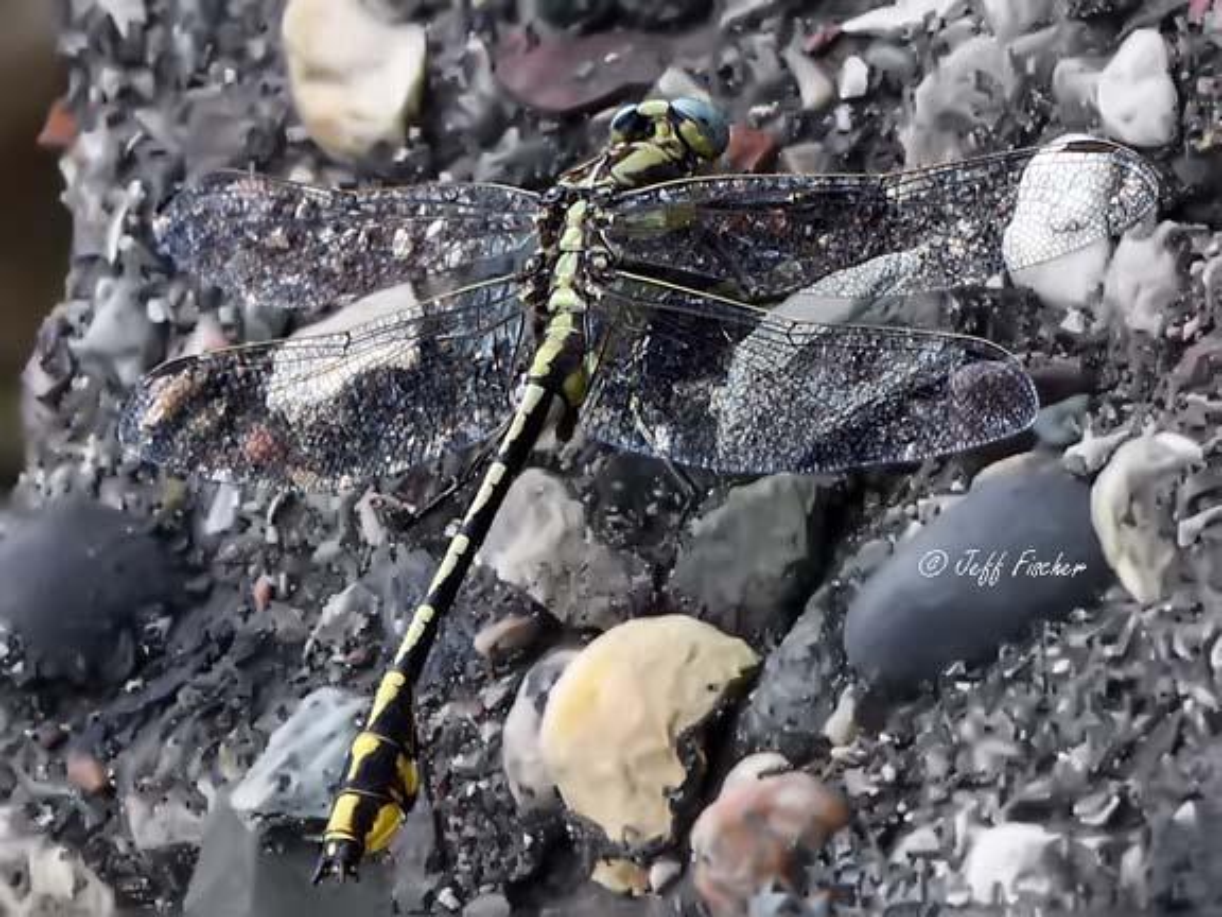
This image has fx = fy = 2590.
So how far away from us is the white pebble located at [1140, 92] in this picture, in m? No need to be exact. 0.16 metres.
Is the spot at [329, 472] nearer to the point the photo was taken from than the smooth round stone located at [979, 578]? No.
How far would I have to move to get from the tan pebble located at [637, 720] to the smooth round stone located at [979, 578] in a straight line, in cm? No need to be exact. 2 centimetres.
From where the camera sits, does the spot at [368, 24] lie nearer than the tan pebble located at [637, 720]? No.
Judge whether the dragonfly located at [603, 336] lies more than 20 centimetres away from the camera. No.
